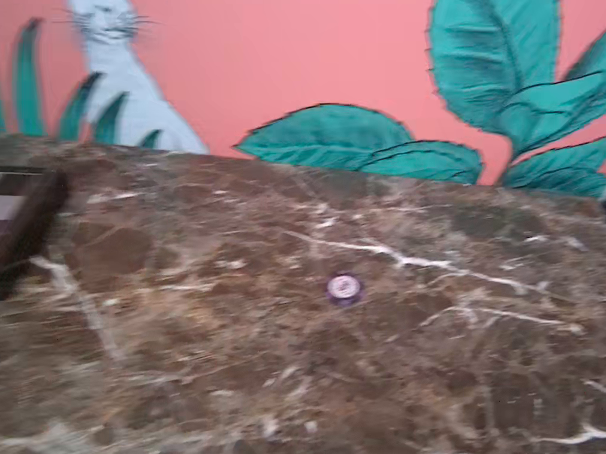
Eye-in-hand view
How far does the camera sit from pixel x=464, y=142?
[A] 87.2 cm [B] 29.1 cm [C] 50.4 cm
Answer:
C
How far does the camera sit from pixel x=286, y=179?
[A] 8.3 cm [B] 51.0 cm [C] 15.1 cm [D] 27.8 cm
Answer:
B
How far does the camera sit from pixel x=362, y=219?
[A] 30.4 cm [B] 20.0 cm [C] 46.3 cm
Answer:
C
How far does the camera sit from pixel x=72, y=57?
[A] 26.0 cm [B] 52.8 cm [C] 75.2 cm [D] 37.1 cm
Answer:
B
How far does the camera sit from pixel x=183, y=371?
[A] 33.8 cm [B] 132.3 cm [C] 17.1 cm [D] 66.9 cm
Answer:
A
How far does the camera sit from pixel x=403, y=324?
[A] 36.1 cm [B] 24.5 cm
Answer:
A
